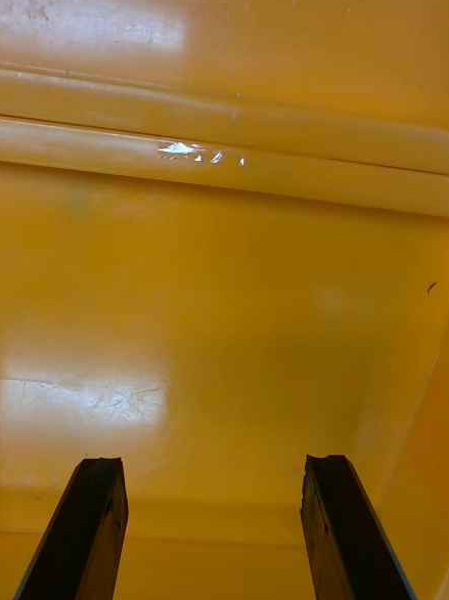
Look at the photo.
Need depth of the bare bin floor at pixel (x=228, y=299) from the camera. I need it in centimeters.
Somewhere near 23.3 centimeters.
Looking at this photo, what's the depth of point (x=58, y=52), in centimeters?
Maybe 17.9 centimeters.
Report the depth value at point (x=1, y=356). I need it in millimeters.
Roughly 239 millimeters.
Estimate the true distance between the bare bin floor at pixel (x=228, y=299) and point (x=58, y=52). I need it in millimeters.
About 150 millimeters.
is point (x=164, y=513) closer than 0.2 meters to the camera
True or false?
False
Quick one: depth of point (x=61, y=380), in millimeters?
It's roughly 248 millimeters from the lens.
